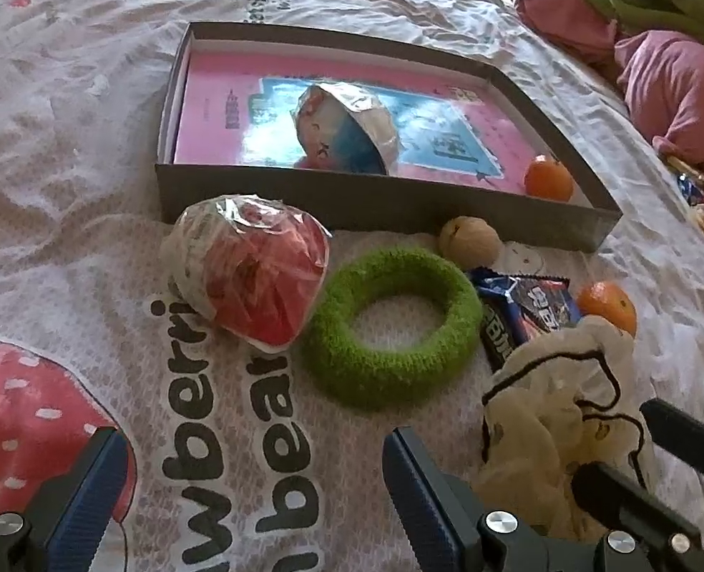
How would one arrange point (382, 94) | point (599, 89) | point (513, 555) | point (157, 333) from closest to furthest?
point (513, 555) → point (157, 333) → point (382, 94) → point (599, 89)

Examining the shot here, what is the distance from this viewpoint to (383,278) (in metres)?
0.193

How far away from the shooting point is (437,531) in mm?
80

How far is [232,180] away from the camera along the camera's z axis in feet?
0.643

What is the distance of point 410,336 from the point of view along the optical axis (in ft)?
0.623

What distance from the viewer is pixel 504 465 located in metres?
0.123

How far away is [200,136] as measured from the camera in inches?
9.83

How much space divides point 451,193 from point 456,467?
0.450 ft

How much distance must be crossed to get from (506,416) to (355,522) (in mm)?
62

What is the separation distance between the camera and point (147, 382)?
0.141 meters

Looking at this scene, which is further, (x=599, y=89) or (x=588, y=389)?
(x=599, y=89)

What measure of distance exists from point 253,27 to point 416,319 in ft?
0.987

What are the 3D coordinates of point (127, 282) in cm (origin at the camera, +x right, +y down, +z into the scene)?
(-9.6, -0.2, 17.3)

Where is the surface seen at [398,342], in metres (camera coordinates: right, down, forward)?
(0.020, 0.023, 0.187)

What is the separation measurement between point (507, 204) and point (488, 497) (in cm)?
17.1

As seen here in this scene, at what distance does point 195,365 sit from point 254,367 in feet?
0.072

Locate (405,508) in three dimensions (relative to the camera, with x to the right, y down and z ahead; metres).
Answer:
(0.015, 0.053, 0.098)

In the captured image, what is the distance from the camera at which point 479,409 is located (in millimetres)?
172

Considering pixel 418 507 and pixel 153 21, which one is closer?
pixel 418 507

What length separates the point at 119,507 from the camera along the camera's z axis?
111mm

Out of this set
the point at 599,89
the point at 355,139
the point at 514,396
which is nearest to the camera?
the point at 514,396

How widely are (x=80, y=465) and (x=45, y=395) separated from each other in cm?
5.6

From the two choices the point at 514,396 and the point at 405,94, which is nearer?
the point at 514,396
